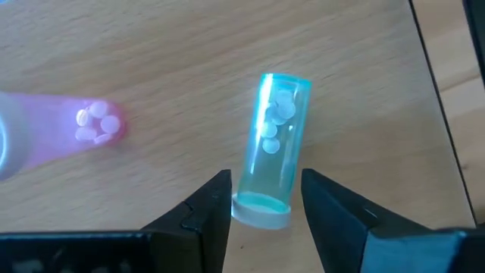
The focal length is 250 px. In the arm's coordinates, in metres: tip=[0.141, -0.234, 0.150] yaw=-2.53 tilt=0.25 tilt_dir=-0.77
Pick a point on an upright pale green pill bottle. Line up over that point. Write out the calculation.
Upright pale green pill bottle: pixel (269, 152)
Where the gripper would land: (271, 178)
Error right in the image ~ -0.001 m
Error up in the image ~ 0.012 m
Image right, in the arm's axes = (cos(yaw), sin(yaw)) = (cos(-2.53), sin(-2.53)) = (-0.819, -0.574)
Image up, in the arm's axes = (-sin(yaw), cos(yaw)) = (0.574, -0.819)
Move = error right * image right + error up * image up = -0.001 * (-0.819, -0.574) + 0.012 * (0.574, -0.819) = (0.008, -0.009) m
Target = tip + move = (0.141, -0.234) + (0.008, -0.009) = (0.149, -0.243) m
Length of the move = sqrt(0.008**2 + (-0.009)**2) = 0.012 m
Lined up before moving (within 0.02 m)? 0.012 < 0.02, so yes
